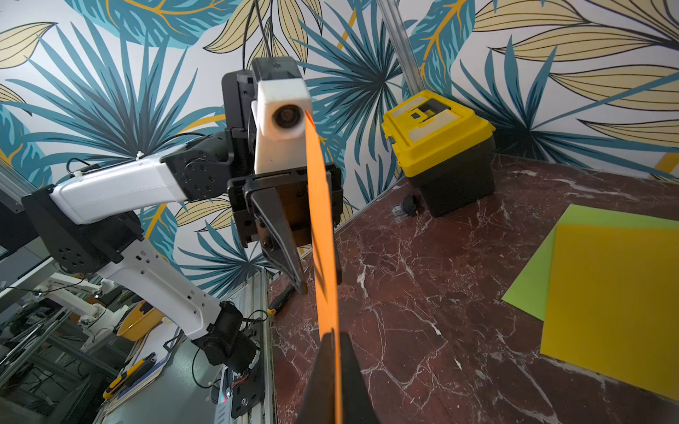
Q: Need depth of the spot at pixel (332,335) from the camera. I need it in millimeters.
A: 86
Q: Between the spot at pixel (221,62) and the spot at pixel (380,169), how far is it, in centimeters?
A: 54.8
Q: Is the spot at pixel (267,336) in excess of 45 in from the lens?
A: no
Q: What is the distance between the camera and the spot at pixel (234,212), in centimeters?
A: 21.0
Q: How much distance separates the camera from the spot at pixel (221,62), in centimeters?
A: 60.6
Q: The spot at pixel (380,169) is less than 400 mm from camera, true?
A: no
